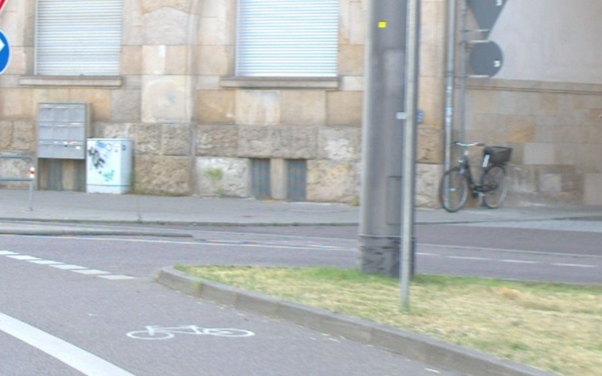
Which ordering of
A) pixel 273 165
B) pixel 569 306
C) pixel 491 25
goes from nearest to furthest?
pixel 569 306
pixel 491 25
pixel 273 165

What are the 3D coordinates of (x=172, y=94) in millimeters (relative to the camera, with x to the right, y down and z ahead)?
(-2276, -1641, 40340)

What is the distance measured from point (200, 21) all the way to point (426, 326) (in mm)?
25239

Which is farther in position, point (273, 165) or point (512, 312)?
point (273, 165)

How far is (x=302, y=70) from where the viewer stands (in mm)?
39197

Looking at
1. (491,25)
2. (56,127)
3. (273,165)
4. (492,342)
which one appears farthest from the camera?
(56,127)

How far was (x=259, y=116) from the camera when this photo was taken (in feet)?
129

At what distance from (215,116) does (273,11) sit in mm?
2102

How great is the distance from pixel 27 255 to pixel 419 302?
7.66 metres

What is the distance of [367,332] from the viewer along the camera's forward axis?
585 inches

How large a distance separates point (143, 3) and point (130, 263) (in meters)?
19.0

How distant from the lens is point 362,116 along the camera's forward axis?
3821 centimetres

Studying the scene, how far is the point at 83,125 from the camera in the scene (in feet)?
136

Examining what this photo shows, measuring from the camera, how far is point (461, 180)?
3674cm

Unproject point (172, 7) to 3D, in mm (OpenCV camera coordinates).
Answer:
(-2280, -3177, 40352)

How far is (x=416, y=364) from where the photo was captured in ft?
44.6

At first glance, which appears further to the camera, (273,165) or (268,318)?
(273,165)

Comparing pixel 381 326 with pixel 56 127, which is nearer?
pixel 381 326

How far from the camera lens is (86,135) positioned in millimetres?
41452

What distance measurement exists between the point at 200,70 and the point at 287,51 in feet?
5.43

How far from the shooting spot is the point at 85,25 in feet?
139

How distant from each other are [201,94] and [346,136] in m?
3.14

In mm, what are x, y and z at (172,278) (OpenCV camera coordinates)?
(-1154, 806, 20606)
